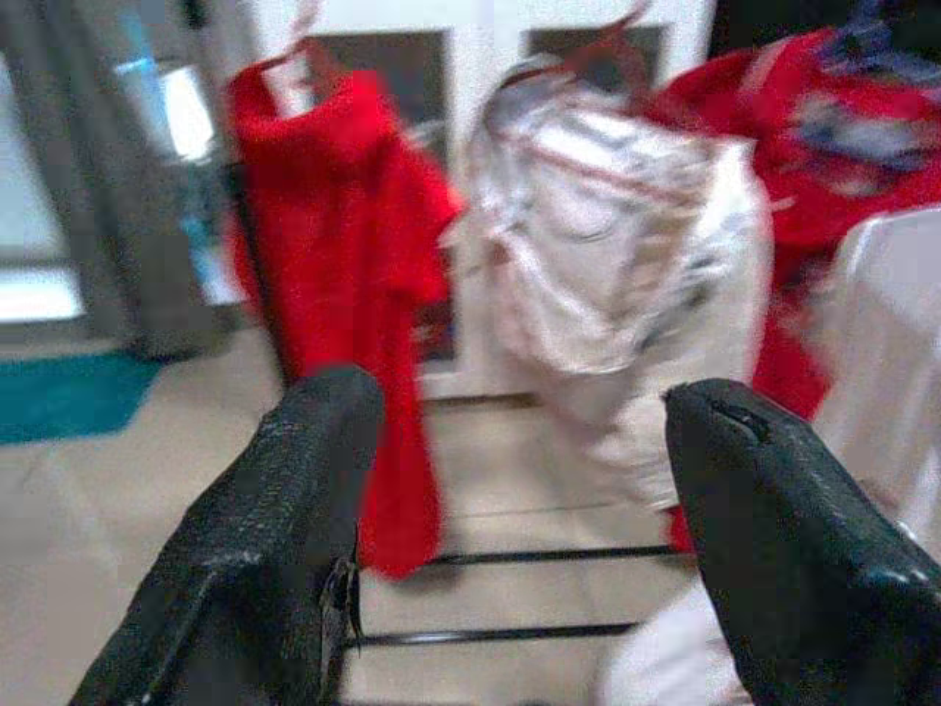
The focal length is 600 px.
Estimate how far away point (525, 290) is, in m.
0.669
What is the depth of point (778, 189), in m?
0.616
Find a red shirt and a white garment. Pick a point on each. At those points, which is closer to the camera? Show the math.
Red shirt: at (355, 206), depth ≈ 54.0 cm
White garment: at (628, 227), depth ≈ 59.8 cm
Compare the depths: 54.0 < 59.8
Answer: red shirt
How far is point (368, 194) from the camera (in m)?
0.522
